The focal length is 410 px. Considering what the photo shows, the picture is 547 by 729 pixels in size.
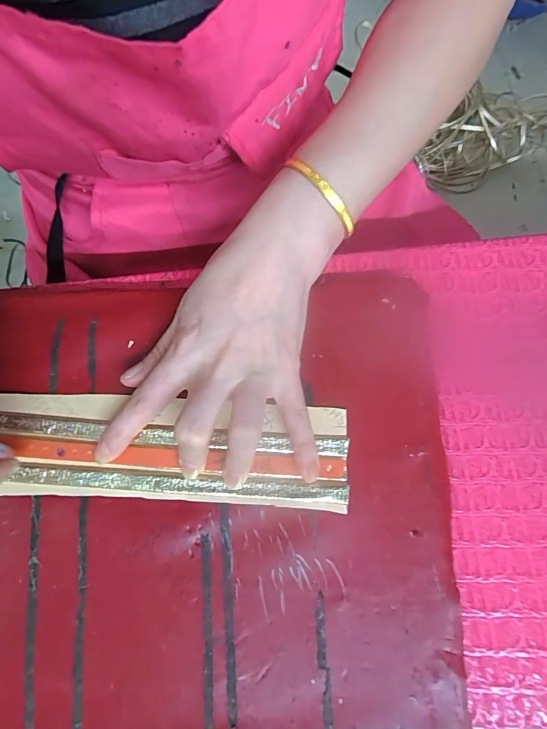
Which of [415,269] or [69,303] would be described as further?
[415,269]

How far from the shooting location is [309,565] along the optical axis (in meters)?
0.204

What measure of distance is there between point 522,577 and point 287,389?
0.515ft

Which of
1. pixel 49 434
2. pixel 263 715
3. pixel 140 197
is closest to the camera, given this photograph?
pixel 263 715

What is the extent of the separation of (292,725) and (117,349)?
20.6 centimetres

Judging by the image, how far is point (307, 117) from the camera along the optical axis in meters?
0.289

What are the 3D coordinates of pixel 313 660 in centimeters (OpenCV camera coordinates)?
(1.8, 14.0, 19.2)

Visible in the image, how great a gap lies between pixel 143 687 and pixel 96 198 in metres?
0.323

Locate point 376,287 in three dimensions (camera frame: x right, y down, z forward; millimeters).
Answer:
(60, -46, 247)

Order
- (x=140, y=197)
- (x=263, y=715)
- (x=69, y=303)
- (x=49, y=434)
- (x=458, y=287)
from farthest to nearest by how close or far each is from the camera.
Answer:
(x=140, y=197) > (x=458, y=287) > (x=69, y=303) > (x=49, y=434) > (x=263, y=715)

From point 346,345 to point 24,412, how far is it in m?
0.187

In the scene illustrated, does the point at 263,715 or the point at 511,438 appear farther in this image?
the point at 511,438

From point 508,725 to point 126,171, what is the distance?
0.370m

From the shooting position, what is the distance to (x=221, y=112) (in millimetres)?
212

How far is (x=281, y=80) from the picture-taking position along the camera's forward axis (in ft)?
0.759

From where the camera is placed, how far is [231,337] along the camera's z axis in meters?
0.195

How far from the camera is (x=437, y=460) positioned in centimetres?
22.2

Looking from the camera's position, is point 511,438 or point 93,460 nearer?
point 93,460

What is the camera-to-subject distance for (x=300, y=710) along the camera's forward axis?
0.610ft

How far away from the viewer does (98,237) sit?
0.337 m

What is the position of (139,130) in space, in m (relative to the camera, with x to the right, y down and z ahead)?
(-0.074, -0.127, 0.217)

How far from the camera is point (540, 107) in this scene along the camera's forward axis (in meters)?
1.358

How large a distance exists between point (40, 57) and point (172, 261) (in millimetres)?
213
